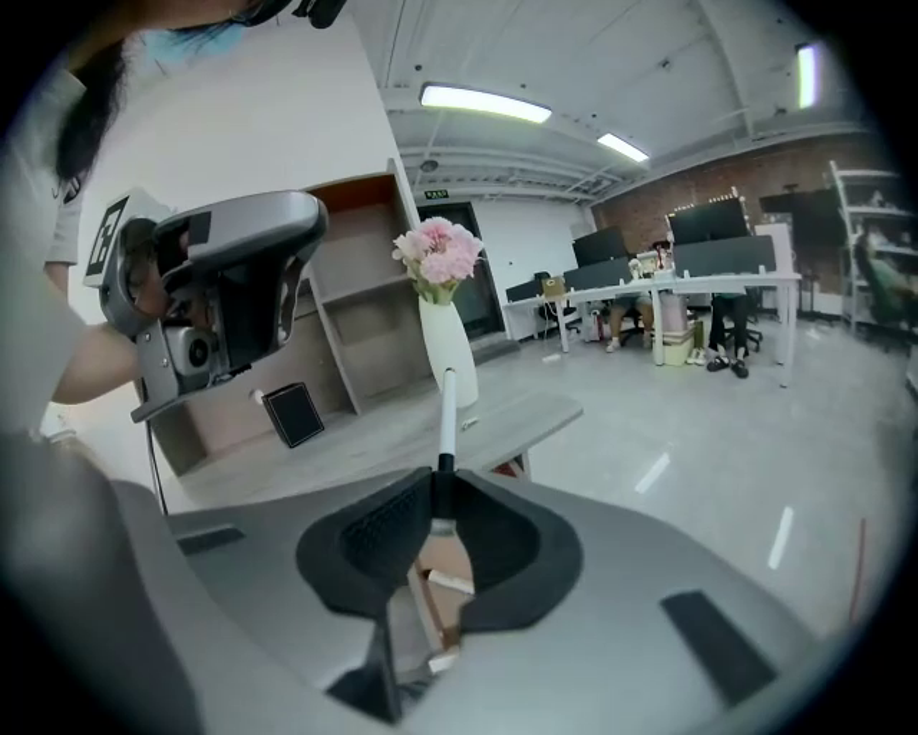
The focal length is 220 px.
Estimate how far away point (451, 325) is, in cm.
34.3
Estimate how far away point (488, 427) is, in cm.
29.8
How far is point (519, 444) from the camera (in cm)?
24.2
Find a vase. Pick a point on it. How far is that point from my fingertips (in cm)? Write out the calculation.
Where the fingertips would meet: pixel (437, 467), depth ≈ 10.7 cm
Vase: pixel (441, 325), depth ≈ 34.1 cm
Ahead = object depth - fingertip depth = 34.1 - 10.7 = 23.4 cm
Right of the fingertips ≈ -0.9 cm
Down from the fingertips ≈ -11.8 cm
Straight-line distance = √(ahead² + right² + down²) = √(23.4² + (-0.9)² + (-11.8)²) = 26.2 cm
